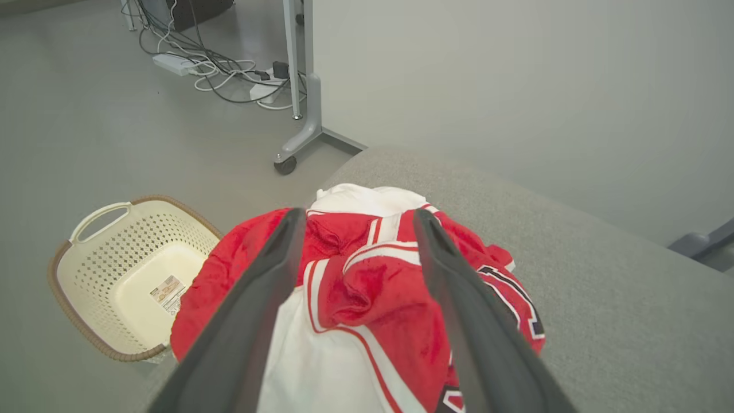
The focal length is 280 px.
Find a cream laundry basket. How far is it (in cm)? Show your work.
Location: (68, 252)
Edges: (90, 342), (161, 196)
Size in the image = √((161 - 90)² + (342 - 196)²) = 162 px
Actual size ≈ 26.9 cm
Distance from the camera = focal length × actual size / size in the image = 280 × 26.9 / 162 = 46.5 cm
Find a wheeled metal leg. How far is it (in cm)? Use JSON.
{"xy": [299, 138], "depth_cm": 84.7}
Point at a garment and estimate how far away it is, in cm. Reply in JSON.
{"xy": [367, 287], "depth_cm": 15.9}
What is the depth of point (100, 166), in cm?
81.4
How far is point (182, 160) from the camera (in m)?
0.855
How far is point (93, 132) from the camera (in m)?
0.900
